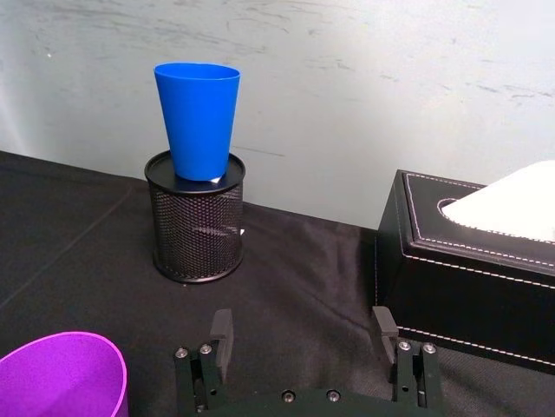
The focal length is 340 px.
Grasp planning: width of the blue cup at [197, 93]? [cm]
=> ~4.9cm.
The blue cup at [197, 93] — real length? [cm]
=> ~9.5cm.
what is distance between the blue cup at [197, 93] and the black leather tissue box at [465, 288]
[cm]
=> ~23.0cm.
